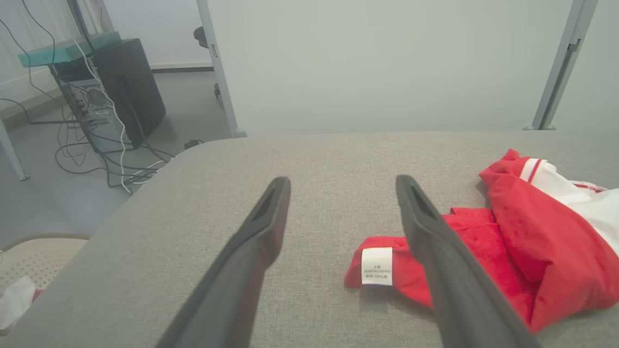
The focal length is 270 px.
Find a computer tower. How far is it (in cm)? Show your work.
Location: (119, 60)
Endpoints: (95, 52), (130, 147)
Size in pixels = √((130 − 95)² + (147 − 52)²) = 101 px
Actual size ≈ 45.1 cm
Distance from the camera = focal length × actual size ÷ size in pixels = 270 × 45.1 ÷ 101 = 120.6 cm
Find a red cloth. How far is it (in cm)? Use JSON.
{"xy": [555, 268], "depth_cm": 19.9}
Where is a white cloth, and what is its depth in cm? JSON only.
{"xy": [607, 207], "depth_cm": 26.3}
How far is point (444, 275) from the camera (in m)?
0.066
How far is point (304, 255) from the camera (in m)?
0.294
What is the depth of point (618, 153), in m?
0.453
